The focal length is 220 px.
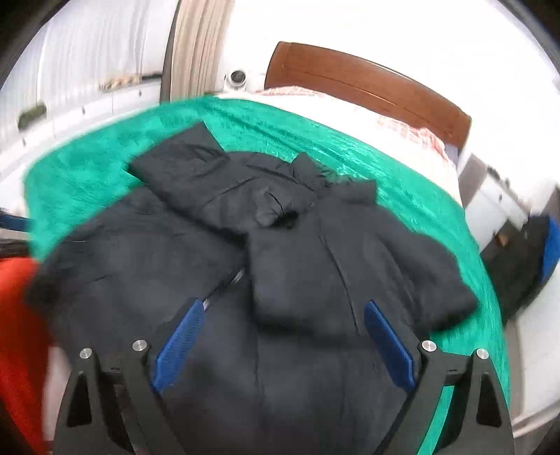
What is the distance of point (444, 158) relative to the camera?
1232 mm

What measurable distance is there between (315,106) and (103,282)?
1.499 metres

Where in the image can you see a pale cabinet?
[490, 196]

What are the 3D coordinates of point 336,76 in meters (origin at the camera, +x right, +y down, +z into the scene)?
(0.455, -1.393, 1.420)

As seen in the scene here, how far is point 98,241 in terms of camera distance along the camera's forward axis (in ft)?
0.702

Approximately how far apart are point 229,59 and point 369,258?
2600 mm

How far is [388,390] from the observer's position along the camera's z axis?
0.158 meters

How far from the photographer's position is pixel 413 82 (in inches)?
46.67

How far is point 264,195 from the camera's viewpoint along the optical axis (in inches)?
11.93

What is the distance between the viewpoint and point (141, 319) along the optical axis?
6.48 inches

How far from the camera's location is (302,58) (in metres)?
1.432

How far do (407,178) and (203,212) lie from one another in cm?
84.1

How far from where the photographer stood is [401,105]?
133.2 cm

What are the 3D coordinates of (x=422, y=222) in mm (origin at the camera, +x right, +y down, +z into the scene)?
(403, -49, 530)

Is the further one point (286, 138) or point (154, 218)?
point (286, 138)

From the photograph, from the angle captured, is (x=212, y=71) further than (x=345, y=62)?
Yes

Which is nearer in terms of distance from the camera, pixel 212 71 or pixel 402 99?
pixel 402 99

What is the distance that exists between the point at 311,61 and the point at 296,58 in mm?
143
